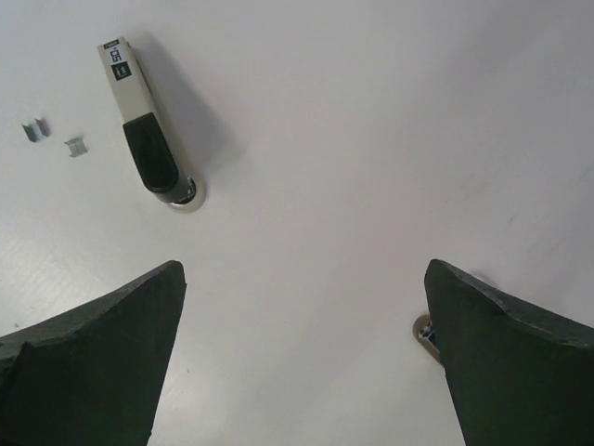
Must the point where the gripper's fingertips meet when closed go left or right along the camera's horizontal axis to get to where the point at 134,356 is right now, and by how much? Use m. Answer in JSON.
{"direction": "left", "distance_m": 0.046}

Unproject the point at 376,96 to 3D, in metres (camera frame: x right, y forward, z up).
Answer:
(0.074, 0.367, 0.117)

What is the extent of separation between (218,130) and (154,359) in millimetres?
272

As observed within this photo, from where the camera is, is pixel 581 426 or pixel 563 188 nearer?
pixel 581 426

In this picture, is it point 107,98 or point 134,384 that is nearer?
point 134,384

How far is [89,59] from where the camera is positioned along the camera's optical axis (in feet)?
1.174

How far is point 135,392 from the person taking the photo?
10.7 centimetres

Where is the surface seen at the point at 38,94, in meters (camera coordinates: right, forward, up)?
(-0.227, 0.356, 0.113)

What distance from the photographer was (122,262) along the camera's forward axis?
355mm

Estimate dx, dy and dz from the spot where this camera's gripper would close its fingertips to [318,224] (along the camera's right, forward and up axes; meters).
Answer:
(0.017, 0.213, 0.016)

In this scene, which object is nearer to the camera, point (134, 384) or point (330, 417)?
point (134, 384)

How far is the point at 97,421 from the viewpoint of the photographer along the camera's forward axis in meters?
0.088

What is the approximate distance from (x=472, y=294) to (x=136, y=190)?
0.317 m

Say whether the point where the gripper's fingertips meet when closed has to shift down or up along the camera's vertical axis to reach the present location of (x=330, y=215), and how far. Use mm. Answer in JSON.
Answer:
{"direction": "up", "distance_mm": 24}

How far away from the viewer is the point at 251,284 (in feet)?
1.175

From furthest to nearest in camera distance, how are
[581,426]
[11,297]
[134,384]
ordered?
[11,297] → [134,384] → [581,426]

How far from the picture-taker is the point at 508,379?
8.8cm

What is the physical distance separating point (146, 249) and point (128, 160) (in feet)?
0.264

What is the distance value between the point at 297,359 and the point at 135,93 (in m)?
0.259

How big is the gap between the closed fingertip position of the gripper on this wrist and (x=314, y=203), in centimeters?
21.6

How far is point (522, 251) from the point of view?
0.369 m

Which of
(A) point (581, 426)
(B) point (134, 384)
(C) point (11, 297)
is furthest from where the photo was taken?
(C) point (11, 297)

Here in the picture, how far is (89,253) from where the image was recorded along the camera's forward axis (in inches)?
13.93

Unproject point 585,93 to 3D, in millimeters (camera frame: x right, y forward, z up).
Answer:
(280, 375, 126)

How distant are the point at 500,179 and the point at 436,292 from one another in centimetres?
28.2

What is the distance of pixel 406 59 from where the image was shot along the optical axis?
0.369 meters

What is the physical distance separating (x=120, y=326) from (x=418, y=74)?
0.353 m
